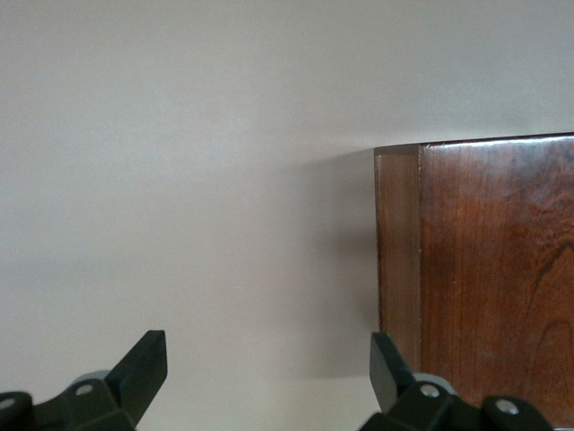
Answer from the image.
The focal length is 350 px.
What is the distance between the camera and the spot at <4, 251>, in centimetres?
60.4 cm
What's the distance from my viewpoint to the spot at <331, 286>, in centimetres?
60.5 cm
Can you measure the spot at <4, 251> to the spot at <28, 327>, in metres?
0.144 m
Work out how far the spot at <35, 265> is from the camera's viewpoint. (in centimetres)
60.8 cm
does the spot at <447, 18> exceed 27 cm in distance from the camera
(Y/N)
Y
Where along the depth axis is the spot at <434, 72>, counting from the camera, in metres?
0.539 m
